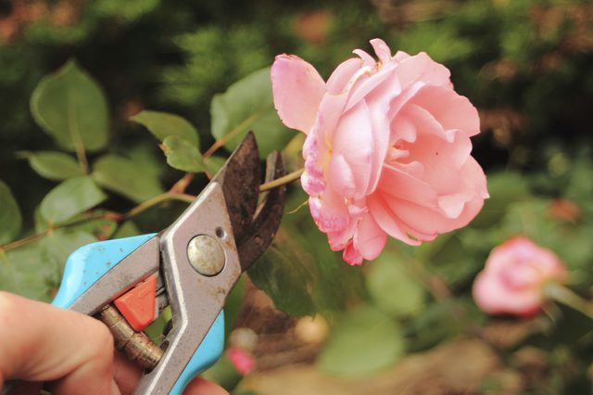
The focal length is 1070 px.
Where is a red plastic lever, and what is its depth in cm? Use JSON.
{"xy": [139, 304], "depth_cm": 43.7}
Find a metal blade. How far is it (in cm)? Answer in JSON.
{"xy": [241, 185], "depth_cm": 47.7}
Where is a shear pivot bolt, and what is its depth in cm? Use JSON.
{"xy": [206, 255], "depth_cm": 45.9}
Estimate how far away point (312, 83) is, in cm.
44.7
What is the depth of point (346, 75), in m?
0.441
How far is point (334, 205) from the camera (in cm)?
43.6
